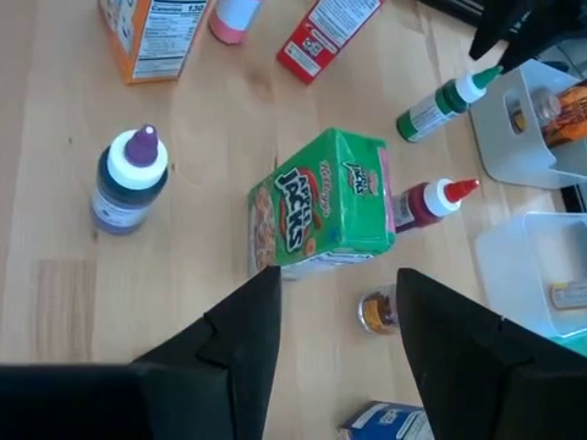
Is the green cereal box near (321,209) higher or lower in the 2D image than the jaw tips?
The green cereal box near (321,209) is higher in the 2D image.

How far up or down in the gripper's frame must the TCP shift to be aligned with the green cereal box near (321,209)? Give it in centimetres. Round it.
For the arm to point straight at the green cereal box near (321,209), its up/down shift in gripper coordinates is 2 centimetres down.

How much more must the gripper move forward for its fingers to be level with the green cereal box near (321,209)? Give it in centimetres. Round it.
That'd be 12 centimetres.

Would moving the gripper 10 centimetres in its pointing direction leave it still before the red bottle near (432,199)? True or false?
True

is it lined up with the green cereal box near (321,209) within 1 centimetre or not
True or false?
False

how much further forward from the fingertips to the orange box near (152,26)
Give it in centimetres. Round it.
The orange box near (152,26): 18 centimetres.

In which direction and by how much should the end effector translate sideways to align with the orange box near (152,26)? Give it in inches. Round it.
4 inches left to line up with the orange box near (152,26).

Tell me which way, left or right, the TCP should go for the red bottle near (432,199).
Right!

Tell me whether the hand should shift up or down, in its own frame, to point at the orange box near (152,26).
In the tool frame, pointing straight at the orange box near (152,26) requires the gripper to move up.

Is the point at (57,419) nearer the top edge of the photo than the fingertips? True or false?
False.

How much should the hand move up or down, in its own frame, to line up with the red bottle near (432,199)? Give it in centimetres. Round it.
The TCP, moving up or down in the end effector's frame to center on the red bottle near (432,199), needs to go 4 centimetres down.

